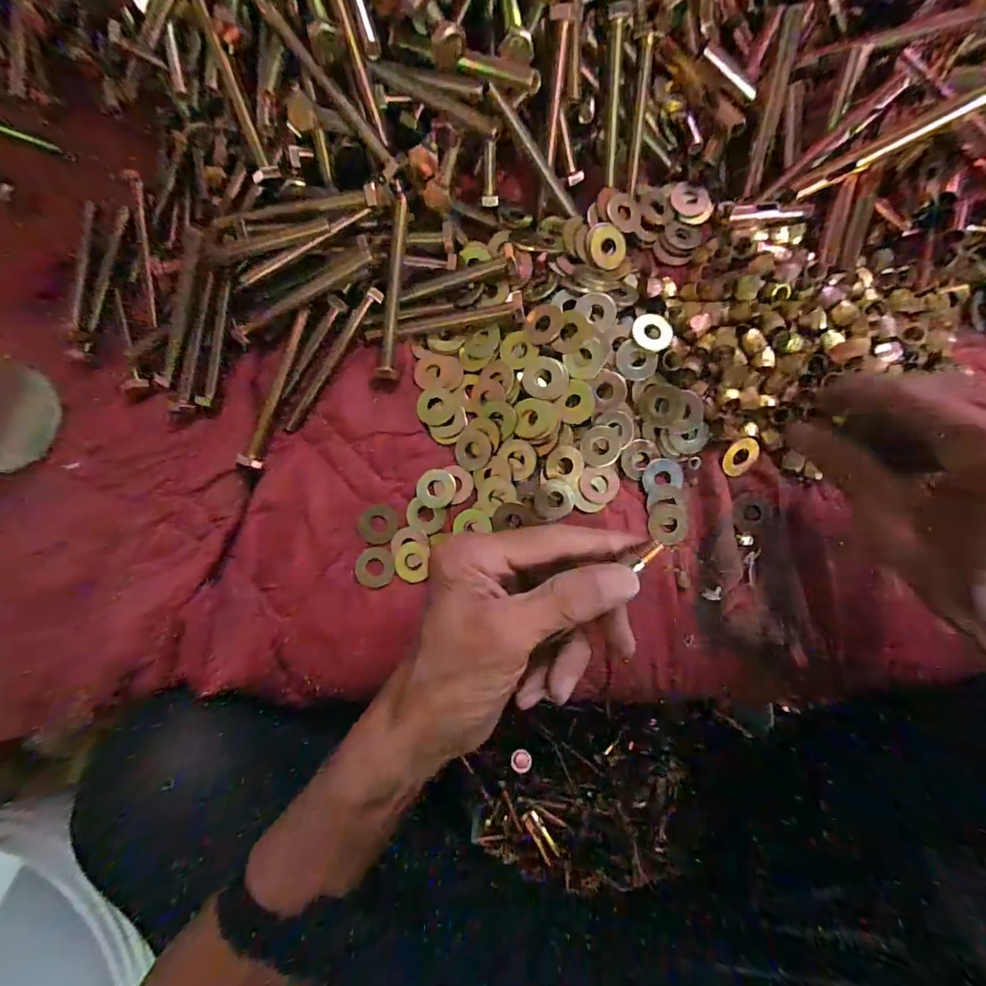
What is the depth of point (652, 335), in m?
0.268
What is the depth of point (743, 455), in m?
0.271
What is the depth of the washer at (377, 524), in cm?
28.1
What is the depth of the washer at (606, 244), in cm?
28.3
